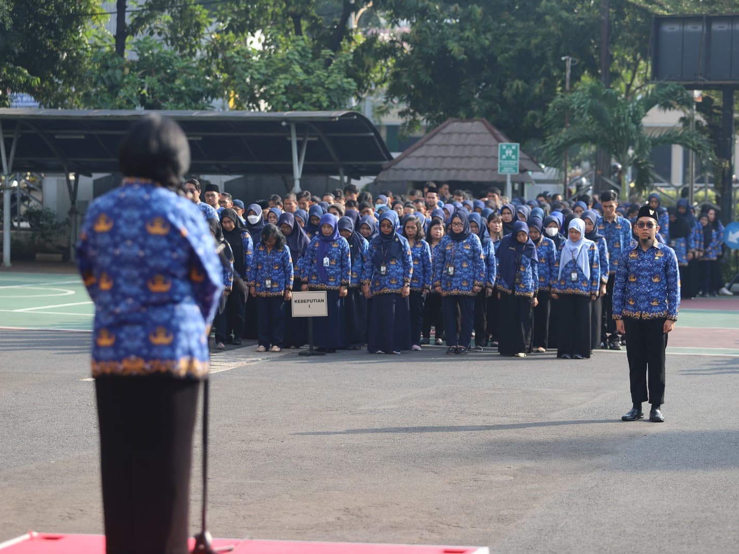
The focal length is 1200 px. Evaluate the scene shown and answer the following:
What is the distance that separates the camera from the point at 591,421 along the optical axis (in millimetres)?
10619

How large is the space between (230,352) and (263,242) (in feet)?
5.08

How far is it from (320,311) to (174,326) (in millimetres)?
10429

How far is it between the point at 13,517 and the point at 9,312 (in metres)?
13.8

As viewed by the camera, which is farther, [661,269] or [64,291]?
[64,291]

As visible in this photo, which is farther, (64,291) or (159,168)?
(64,291)

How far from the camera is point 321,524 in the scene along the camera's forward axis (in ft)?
22.8

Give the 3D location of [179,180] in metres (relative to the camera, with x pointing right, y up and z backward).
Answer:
(-0.77, 0.39, -4.88)

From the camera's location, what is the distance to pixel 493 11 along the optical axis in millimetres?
38328

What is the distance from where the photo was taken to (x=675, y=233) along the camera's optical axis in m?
24.0

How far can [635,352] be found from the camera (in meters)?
10.8

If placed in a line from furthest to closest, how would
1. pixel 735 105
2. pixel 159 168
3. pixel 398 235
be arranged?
pixel 735 105 → pixel 398 235 → pixel 159 168

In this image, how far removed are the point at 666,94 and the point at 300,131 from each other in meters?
8.47

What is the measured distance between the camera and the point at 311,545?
6133mm

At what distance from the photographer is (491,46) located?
36956 millimetres

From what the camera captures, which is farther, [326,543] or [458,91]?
[458,91]

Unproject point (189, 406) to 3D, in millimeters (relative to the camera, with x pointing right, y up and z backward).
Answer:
(-715, -512, -4751)

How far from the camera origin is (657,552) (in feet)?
20.9

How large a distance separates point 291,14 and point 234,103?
12.3 ft

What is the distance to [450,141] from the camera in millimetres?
30773

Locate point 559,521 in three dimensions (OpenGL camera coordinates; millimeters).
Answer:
(1118, -1441, -7039)

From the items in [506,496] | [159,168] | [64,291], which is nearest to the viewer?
[159,168]

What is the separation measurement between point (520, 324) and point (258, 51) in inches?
976
